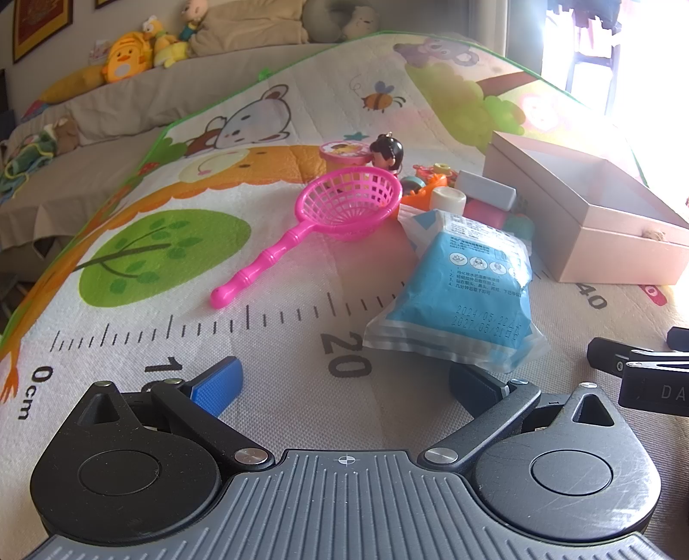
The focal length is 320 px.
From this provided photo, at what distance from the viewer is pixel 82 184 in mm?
659

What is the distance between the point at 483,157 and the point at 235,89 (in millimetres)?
1015

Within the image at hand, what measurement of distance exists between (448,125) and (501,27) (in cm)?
55.1

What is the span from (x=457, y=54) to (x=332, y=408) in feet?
2.150

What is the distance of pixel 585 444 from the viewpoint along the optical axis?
0.173ft

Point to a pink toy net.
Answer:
(345, 207)

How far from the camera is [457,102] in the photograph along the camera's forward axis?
48.1cm

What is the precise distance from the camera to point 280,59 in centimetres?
96.5

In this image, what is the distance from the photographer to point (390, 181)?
0.771 feet

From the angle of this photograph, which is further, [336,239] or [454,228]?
[336,239]

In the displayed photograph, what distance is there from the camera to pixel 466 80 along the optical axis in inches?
18.74

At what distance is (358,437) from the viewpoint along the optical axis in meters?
0.128

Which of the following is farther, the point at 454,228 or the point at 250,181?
the point at 250,181

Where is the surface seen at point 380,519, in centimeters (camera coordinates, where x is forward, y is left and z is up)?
(4.3, -0.6, -3.9)

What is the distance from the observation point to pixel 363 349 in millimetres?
166

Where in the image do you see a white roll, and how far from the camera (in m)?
(448, 200), 0.215 m

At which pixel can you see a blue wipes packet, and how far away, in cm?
(465, 289), 14.0 cm

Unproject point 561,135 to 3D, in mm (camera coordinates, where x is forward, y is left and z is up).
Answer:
(422, -371, 259)

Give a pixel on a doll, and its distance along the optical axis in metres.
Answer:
(388,155), 0.267 metres

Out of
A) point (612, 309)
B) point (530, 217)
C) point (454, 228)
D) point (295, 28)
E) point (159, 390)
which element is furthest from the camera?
point (295, 28)

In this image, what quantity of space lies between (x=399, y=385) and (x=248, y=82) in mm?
1243
